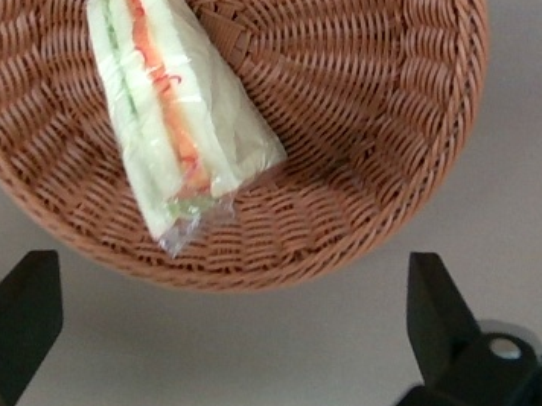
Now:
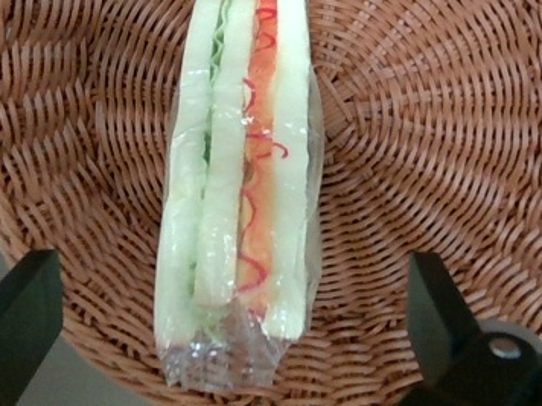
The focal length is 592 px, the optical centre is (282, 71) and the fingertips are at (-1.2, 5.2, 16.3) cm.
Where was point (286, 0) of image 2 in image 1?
out of view
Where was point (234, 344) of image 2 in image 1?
[201, 214]
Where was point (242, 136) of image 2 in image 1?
[150, 84]
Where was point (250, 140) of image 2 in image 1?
[155, 84]
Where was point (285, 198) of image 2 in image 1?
[188, 108]
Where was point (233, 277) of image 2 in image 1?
[179, 174]
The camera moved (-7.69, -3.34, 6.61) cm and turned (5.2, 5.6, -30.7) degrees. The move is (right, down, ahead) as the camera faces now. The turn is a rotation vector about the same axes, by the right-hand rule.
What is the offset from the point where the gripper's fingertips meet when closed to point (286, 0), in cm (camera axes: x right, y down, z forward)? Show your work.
Match in image 1: out of view, so can't triangulate
Depth by eye ≈ 24.2 cm
Right of the camera = (x - centre x) · depth / focal length = (286 - 282) · 24.2 / 592 = 0.2 cm
Down from the camera = (y - centre y) · depth / focal length = (0 - 71) · 24.2 / 592 = -2.9 cm
Offset = (right, down, depth) - fingertips = (0.2, -2.9, 24.2) - (-1.2, 5.2, 16.3) = (1.4, -8.1, 7.9) cm
Between the fingers? no
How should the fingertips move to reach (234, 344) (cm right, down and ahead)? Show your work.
Match in image 1: (201, 214)
Lens distortion: small
Corrected for the turn = (201, 214) rotated by (-5.2, -5.6, 30.7) degrees = (62, 193)
Shift in x = 62 - 234 = -172 px
Pixels from centre = 62 - 282 = -220 px
Depth = (focal length · move right - pixels from centre · move ahead) / shift = (592 · (-7.69) - (-220) · 6.61) / (-172) = (-4552.48 - (-1454.2)) / (-172) = -3098.28 / (-172) = 18.0 cm
Right of the camera = (x - centre x) · depth / focal length = (234 - 282) · 18.0 / 592 = -1.5 cm
Down from the camera = (y - centre y) · depth / focal length = (344 - 71) · 18.0 / 592 = 8.3 cm
Offset = (right, down, depth) - fingertips = (-1.5, 8.3, 18.0) - (-1.2, 5.2, 16.3) = (-0.3, 3.1, 1.7) cm
Between the fingers? no
